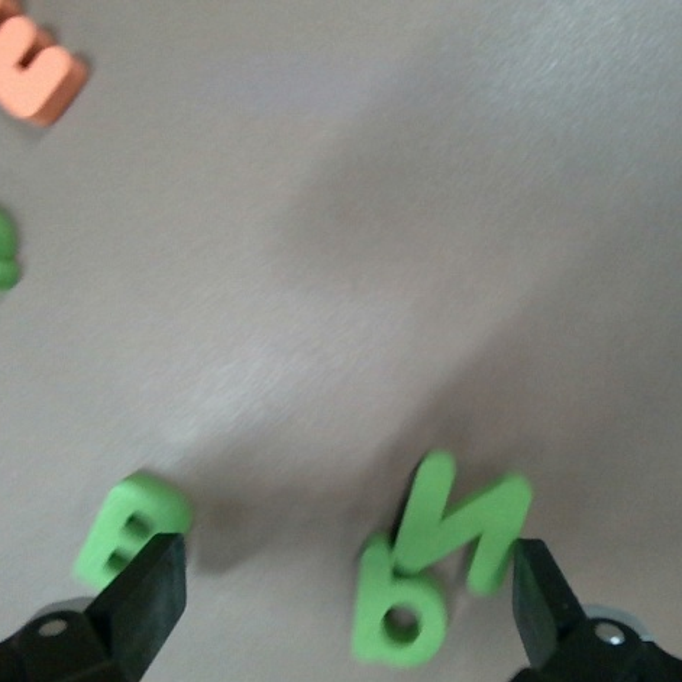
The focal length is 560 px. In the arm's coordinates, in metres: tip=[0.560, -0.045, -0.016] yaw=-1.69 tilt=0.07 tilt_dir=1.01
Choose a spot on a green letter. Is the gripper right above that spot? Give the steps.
Green letter: pixel (378, 640)
Where the gripper would land: (350, 565)
Gap right in the image ≈ 0.009 m
Gap up in the image ≈ -0.013 m
Image right, in the arm's axes = (cos(yaw), sin(yaw)) = (cos(-1.69), sin(-1.69)) = (-0.119, -0.993)
Image up, in the arm's axes = (-sin(yaw), cos(yaw)) = (0.993, -0.119)
Move = gap right × image right + gap up × image up = 0.009 × (-0.119, -0.993) + (-0.013) × (0.993, -0.119) = (-0.014, -0.007) m
Target = tip + move = (0.560, -0.045) + (-0.014, -0.007) = (0.546, -0.052) m
Length of the move = √((-0.014)² + (-0.007)²) = 0.016 m
Lined up (within 0.02 m)? 0.016 < 0.02, so yes
